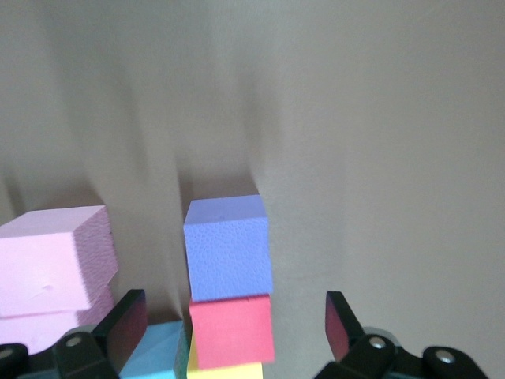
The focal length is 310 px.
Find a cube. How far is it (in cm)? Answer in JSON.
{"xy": [226, 228], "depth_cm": 20.2}
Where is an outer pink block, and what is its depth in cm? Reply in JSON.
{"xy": [35, 331], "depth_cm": 21.9}
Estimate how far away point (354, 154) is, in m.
0.268
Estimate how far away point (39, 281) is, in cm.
21.0
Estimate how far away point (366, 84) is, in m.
0.254
